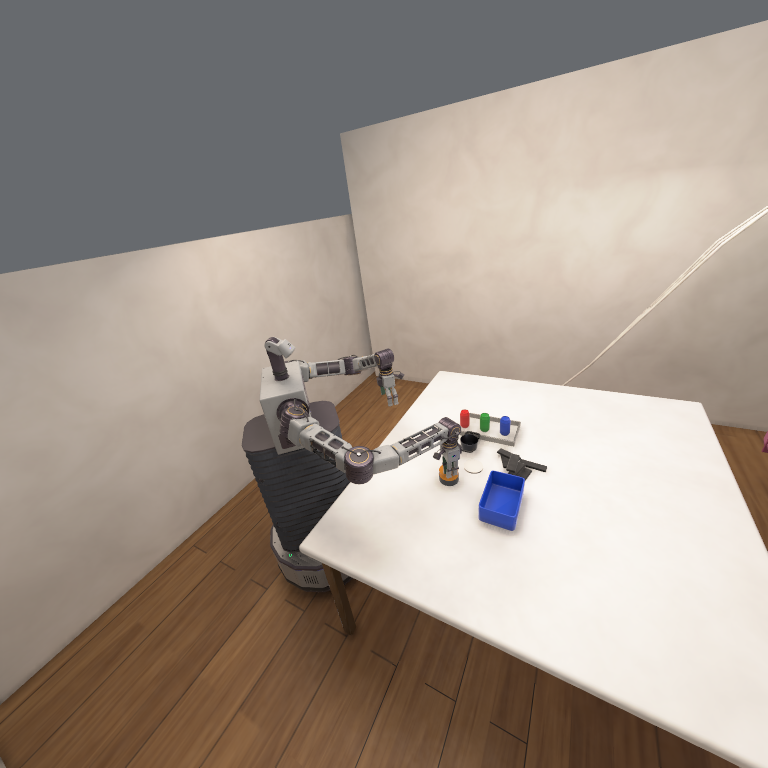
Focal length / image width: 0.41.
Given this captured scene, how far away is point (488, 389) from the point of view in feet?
7.222

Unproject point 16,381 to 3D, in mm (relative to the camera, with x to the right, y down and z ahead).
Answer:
(-1643, -11, 1509)

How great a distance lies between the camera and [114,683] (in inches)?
64.08

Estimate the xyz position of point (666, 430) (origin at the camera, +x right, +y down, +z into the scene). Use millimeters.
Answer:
(1392, 229, 1663)

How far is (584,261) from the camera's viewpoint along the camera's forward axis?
2599mm

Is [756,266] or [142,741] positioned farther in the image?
[756,266]

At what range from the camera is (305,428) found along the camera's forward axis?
50.79 inches

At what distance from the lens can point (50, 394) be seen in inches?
63.57

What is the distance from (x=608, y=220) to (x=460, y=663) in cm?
288.3

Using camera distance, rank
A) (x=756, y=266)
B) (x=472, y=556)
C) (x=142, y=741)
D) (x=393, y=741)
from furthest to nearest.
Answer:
(x=756, y=266), (x=142, y=741), (x=393, y=741), (x=472, y=556)

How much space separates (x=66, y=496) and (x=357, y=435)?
6.487 ft

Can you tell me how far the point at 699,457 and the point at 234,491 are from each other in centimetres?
285.0

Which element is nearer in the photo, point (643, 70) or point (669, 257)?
point (643, 70)

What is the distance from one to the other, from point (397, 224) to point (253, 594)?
308.7 cm

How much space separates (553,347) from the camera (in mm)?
3008

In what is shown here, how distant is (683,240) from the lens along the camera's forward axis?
7.475 ft

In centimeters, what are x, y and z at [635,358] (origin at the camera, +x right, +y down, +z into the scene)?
(204.4, -20.7, 274.3)

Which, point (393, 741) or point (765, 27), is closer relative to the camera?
point (393, 741)

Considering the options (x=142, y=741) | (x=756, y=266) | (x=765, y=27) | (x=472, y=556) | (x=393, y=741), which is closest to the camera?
(x=472, y=556)

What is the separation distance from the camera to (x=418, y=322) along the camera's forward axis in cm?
353.9

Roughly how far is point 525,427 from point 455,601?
1.014 metres

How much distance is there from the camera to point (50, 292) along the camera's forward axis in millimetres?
1567

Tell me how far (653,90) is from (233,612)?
153.28 inches
